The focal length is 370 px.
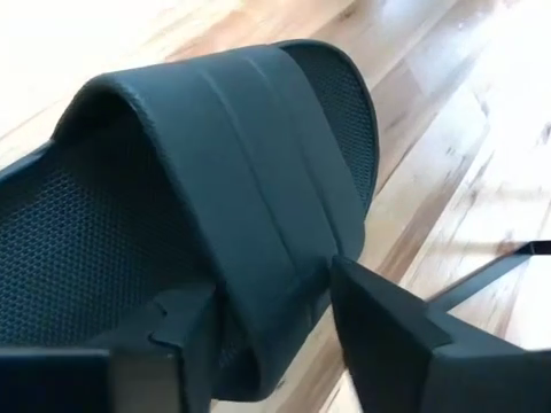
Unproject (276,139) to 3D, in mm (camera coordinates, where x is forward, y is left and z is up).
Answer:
(103, 0, 19)

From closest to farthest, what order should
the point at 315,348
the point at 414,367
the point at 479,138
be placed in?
the point at 414,367
the point at 315,348
the point at 479,138

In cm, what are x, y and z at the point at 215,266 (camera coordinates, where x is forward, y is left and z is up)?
(8.9, 1.5, -1.5)

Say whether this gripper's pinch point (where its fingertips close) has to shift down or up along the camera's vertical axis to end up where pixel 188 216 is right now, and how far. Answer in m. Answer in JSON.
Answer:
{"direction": "up", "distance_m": 0.018}

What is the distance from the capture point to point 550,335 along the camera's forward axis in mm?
293

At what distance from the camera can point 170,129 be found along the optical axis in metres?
0.084

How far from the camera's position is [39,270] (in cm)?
9.5

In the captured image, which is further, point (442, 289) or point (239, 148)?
point (442, 289)

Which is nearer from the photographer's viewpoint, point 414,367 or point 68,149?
point 414,367

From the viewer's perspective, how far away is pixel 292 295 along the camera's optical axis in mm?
100

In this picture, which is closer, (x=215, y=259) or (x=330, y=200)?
(x=215, y=259)

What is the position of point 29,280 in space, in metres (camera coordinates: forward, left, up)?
(0.094, 0.065, -0.020)

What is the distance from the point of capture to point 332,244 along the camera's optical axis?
4.42 inches

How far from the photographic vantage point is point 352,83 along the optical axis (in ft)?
0.475

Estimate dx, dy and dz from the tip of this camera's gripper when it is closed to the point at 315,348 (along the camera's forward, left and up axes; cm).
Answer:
(6.3, -1.5, -4.6)

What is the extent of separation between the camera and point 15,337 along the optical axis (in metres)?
0.091

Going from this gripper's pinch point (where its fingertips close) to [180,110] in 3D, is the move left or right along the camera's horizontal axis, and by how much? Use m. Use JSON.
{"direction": "left", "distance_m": 0.025}

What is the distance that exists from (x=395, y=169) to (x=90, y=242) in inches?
6.73

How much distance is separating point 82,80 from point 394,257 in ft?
0.568

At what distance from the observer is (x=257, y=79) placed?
0.341 feet

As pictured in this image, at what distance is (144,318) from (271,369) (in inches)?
1.68

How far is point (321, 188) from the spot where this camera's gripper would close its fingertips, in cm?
2.8

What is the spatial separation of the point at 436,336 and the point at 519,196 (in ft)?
0.921

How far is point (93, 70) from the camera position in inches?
5.19

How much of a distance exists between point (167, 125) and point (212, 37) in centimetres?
9.6

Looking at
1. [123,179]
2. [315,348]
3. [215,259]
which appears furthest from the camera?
[315,348]
